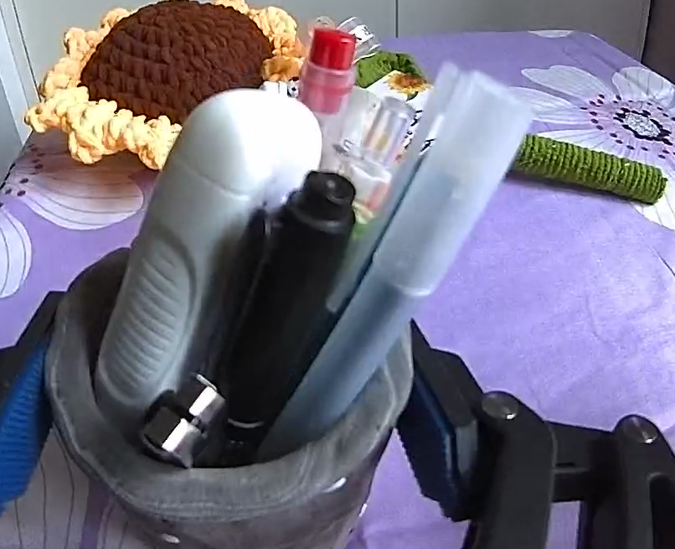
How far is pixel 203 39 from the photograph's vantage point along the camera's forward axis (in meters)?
0.275

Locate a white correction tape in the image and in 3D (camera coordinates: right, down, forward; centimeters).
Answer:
[220, 226], at (-1.5, -0.6, 6.6)

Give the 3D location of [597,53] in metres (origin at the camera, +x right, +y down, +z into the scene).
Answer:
(0.281, -0.206, 0.448)

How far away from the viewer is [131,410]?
7.9cm

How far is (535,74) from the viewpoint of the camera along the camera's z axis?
40.6cm

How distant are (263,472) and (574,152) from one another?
270 millimetres

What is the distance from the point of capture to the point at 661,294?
225 mm

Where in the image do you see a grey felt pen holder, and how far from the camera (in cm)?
[244, 511], 7.2 cm

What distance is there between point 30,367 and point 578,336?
8.17 inches

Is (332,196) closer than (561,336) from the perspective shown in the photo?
Yes

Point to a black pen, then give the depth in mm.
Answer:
(294, 293), 66 mm

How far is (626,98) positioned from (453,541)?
0.382 metres

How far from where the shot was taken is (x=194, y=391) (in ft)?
0.236

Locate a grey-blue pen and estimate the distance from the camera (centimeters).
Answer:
(403, 260), 6.4 centimeters

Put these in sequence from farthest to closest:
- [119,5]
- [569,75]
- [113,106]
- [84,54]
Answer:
1. [119,5]
2. [569,75]
3. [84,54]
4. [113,106]

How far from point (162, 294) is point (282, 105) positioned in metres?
0.032

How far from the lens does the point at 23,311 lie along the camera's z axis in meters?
0.212

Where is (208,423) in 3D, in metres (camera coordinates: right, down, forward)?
(-0.018, 0.023, 0.074)

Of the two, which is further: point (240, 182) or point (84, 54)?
point (84, 54)

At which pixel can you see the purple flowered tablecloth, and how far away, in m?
(604,335), 0.210 m

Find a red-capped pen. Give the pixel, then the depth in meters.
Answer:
(327,71), 0.079 meters

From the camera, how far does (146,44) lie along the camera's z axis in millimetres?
268

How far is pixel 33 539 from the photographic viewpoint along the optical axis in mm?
136
